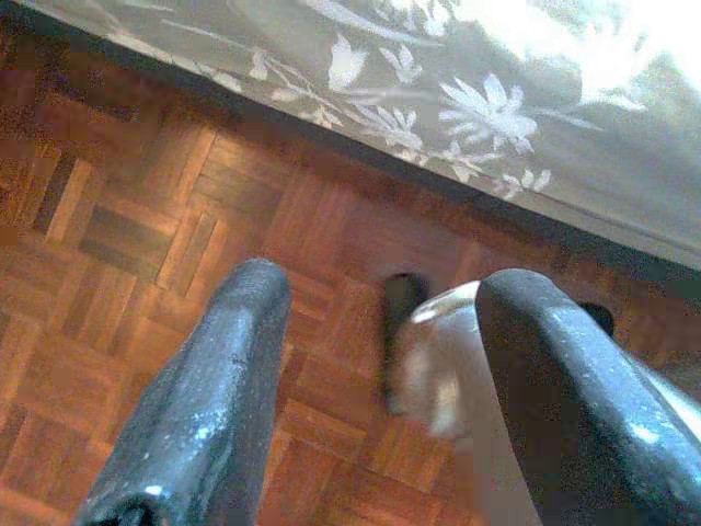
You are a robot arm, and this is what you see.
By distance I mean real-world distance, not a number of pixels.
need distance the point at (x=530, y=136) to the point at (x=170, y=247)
22.2in.
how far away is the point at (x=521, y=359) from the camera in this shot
3.2in.
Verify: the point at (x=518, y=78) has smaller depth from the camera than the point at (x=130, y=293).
Yes.
